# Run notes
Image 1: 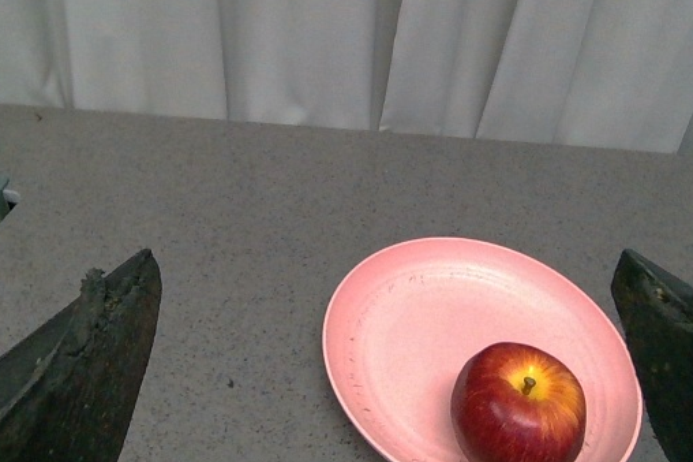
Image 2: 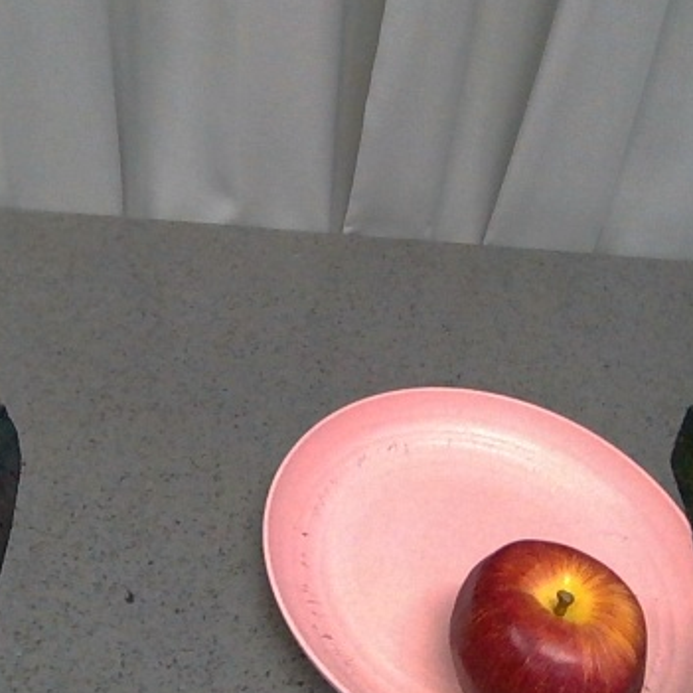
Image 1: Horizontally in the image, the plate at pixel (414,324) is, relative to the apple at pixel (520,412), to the left.
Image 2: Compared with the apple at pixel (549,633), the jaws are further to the left in the image.
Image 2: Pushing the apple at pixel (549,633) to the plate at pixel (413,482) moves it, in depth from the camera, farther
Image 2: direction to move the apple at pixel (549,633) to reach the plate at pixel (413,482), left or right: left
